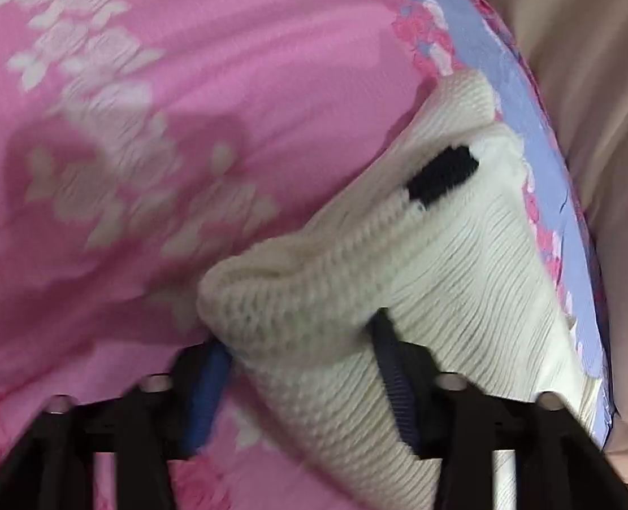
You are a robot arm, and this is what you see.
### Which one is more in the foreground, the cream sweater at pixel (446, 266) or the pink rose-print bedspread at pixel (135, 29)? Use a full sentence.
In the depth comparison of the cream sweater at pixel (446, 266) and the pink rose-print bedspread at pixel (135, 29), the closer one is the pink rose-print bedspread.

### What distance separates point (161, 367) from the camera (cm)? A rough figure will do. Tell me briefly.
Measured from the camera, point (161, 367) is 11cm away.

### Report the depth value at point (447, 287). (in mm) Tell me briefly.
The range from the camera to point (447, 287) is 153mm.

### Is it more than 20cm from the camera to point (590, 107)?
Yes.

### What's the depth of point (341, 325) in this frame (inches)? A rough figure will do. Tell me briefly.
From the viewpoint of this photo, point (341, 325) is 5in away.

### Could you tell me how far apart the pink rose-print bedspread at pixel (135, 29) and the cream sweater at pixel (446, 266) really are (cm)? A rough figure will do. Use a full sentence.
The distance separating the pink rose-print bedspread at pixel (135, 29) and the cream sweater at pixel (446, 266) is roughly 17cm.

